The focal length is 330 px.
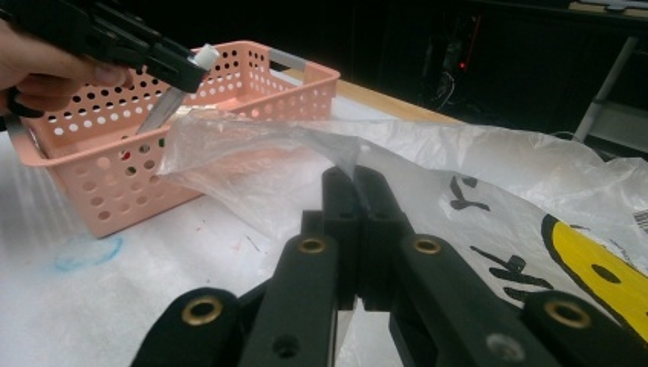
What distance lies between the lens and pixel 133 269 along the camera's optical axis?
0.819ft

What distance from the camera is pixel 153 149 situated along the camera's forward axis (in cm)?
26.3

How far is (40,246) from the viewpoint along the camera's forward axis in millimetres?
270

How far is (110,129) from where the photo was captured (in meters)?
0.418

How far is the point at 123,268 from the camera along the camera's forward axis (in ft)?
0.822

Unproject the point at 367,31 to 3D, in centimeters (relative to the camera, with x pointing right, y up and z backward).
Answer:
(18.7, 63.8, -137.6)

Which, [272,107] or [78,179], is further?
[272,107]

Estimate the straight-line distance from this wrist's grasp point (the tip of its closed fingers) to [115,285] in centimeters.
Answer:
21.4

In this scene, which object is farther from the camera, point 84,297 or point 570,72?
point 570,72

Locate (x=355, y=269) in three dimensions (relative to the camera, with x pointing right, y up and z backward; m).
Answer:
(0.008, -0.021, -0.082)

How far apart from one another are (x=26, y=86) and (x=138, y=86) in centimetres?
18.7

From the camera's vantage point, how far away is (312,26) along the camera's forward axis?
4.531 feet

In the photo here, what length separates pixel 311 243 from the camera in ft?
0.242

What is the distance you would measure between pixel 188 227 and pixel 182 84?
0.119m

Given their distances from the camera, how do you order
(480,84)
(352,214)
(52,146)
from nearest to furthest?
(352,214)
(52,146)
(480,84)

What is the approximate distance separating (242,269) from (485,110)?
1880 mm

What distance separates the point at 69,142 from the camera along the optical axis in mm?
391

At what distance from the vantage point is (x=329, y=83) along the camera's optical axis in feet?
1.192

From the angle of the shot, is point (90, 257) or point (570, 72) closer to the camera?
point (90, 257)

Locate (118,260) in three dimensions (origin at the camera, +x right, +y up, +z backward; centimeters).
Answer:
(-15.9, -5.9, -25.7)

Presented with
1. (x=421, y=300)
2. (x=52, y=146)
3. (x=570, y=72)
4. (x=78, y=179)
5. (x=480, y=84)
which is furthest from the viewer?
(x=480, y=84)

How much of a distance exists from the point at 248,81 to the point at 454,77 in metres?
1.652

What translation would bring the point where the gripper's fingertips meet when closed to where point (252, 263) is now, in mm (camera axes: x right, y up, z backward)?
(-63, -53, -143)

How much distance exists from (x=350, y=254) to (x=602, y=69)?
1655 mm

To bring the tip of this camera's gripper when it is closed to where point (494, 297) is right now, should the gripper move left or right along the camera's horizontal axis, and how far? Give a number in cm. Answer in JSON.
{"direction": "right", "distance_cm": 2.1}

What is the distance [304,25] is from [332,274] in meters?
1.450

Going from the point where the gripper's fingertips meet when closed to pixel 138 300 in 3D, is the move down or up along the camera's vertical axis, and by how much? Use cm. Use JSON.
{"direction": "down", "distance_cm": 7.2}
